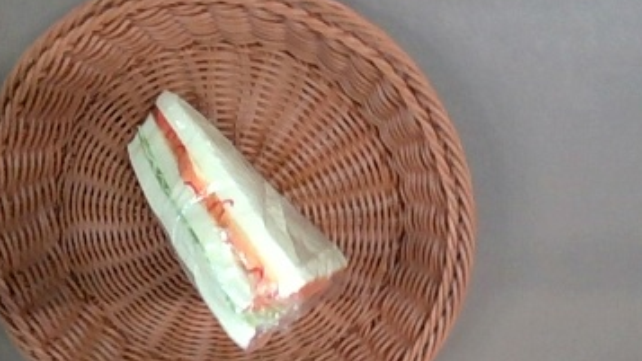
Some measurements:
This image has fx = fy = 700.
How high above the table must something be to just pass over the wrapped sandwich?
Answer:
around 125 mm
